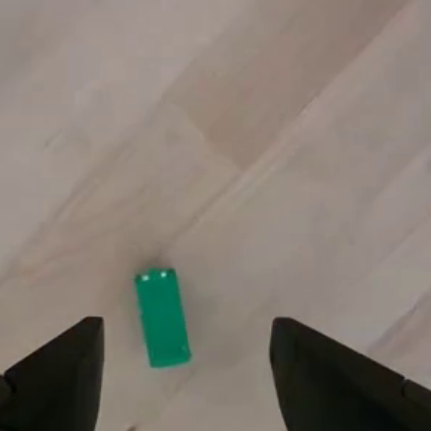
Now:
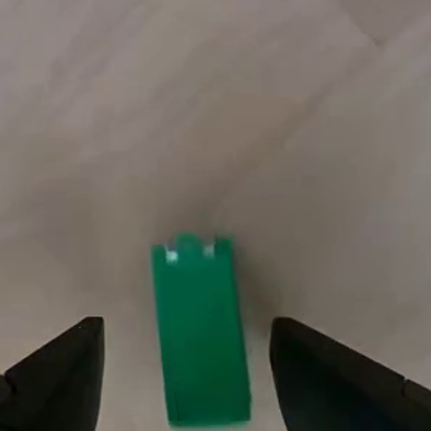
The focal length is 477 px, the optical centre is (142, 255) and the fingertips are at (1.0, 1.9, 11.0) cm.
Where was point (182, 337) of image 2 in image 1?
[154, 318]
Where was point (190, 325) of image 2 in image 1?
[157, 313]
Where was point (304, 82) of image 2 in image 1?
[206, 191]
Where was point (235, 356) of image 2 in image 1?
[182, 327]
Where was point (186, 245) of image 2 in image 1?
[153, 272]
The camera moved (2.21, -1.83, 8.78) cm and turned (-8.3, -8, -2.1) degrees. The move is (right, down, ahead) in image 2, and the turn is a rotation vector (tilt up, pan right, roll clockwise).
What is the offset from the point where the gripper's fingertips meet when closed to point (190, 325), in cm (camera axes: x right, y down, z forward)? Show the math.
In image 1: (157, 313)
Lens distortion: small
Corrected for the turn = (157, 313) rotated by (8.3, 8, 2.1) degrees = (223, 246)
Parallax in y = 246 - 325 = -79 px
Pixels from centre = 246 - 255 = -9 px
Depth = (focal length * move down - pixels from centre * move ahead) / parallax = (477 * (-1.83) - (-9) * 8.78) / (-79) = (-872.91 - (-79.02)) / (-79) = -793.89 / (-79) = 10.0 cm
Right of the camera = (x - centre x) * depth / focal length = (190 - 142) * 10.0 / 477 = 1.0 cm
Down from the camera = (y - centre y) * depth / focal length = (325 - 255) * 10.0 / 477 = 1.5 cm
From the fingertips = (right, down, depth) - fingertips = (1.0, 1.5, 10.0) - (1.0, 1.9, 11.0) = (0.0, -0.4, -1.0) cm
Is that point where the fingertips would close? yes
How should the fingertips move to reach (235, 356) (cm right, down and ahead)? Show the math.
In image 1: (182, 327)
Lens distortion: small
Corrected for the turn = (182, 327) rotated by (8.3, 8, 2.1) degrees = (248, 261)
Parallax in y = 261 - 356 = -95 px
Pixels from centre = 261 - 255 = 6 px
Depth = (focal length * move down - pixels from centre * move ahead) / parallax = (477 * (-1.83) - 6 * 8.78) / (-95) = (-872.91 - 52.68) / (-95) = -925.59 / (-95) = 9.7 cm
Right of the camera = (x - centre x) * depth / focal length = (235 - 142) * 9.7 / 477 = 1.9 cm
Down from the camera = (y - centre y) * depth / focal length = (356 - 255) * 9.7 / 477 = 2.1 cm
From the fingertips = (right, down, depth) - fingertips = (1.9, 2.1, 9.7) - (1.0, 1.9, 11.0) = (0.9, 0.2, -1.3) cm
Is that point where the fingertips would close? yes
